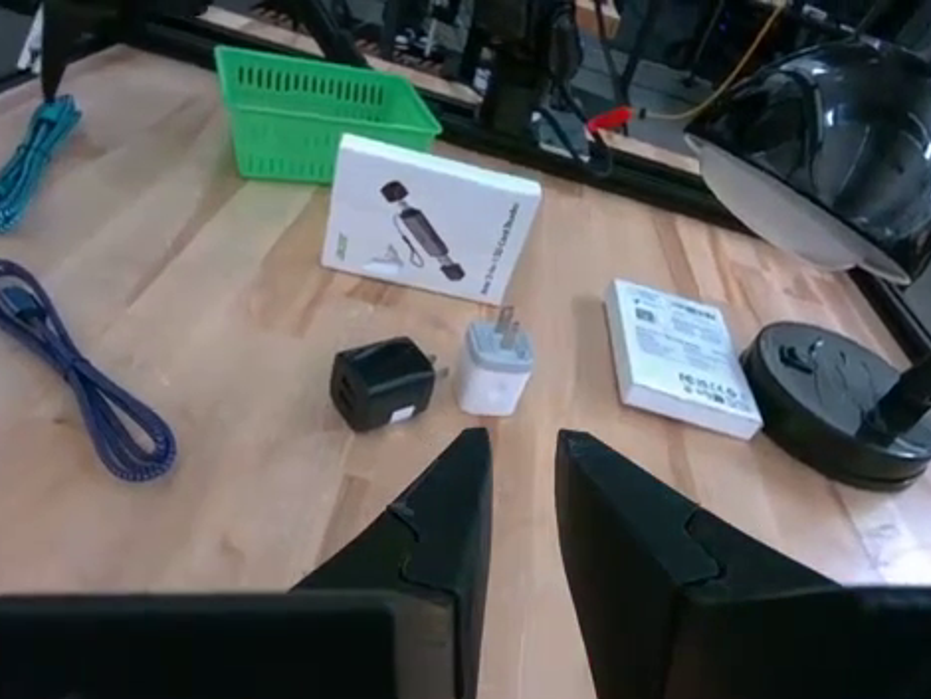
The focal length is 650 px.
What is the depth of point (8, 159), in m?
0.398
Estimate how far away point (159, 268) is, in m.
0.357
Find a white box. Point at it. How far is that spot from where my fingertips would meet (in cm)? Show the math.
Where the fingertips would meet: at (535, 462), depth ≈ 10.9 cm
White box: at (430, 216), depth ≈ 37.6 cm
Ahead = object depth − fingertip depth = 37.6 − 10.9 = 26.7 cm
Right of the fingertips ≈ -3.5 cm
Down from the fingertips ≈ -9.7 cm
Distance = √(ahead² + right² + down²) = √(26.7² + (-3.5)² + (-9.7)²) = 28.6 cm
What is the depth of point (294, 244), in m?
0.411
